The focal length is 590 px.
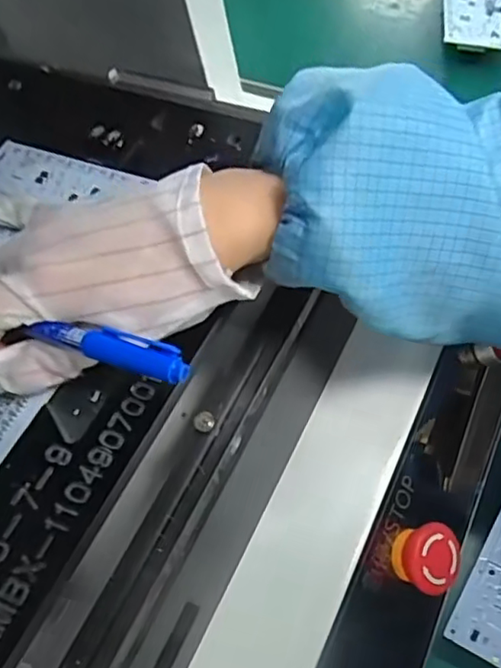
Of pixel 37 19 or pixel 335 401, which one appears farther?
pixel 37 19

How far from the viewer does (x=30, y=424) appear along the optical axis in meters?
0.274

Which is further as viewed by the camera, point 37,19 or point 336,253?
point 37,19

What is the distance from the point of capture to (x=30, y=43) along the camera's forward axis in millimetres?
574

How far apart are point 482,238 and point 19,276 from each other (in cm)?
19.4

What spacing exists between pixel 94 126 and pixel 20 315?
151mm

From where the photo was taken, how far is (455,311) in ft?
0.897

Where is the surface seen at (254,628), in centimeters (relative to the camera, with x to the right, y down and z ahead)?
(0.3, 15.8, 30.1)

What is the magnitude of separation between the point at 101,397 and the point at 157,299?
0.186 feet

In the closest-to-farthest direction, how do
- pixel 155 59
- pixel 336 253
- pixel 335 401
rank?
pixel 336 253
pixel 335 401
pixel 155 59

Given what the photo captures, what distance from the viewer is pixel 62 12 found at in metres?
0.529

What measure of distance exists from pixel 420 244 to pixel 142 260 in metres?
0.117

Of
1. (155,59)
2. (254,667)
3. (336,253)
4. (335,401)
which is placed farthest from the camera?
(155,59)

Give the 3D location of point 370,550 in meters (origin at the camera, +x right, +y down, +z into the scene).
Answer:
(0.068, 0.123, 0.315)

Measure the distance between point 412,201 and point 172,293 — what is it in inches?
4.23

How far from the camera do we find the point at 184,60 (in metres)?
0.489

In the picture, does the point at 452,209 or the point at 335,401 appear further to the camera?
the point at 335,401

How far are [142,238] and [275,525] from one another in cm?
17.1

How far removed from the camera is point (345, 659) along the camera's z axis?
0.292 meters

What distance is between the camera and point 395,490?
0.332 meters

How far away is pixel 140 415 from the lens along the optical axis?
0.267 meters

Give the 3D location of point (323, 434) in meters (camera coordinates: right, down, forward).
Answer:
(0.047, 0.063, 0.357)

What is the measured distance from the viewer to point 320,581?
0.310 meters
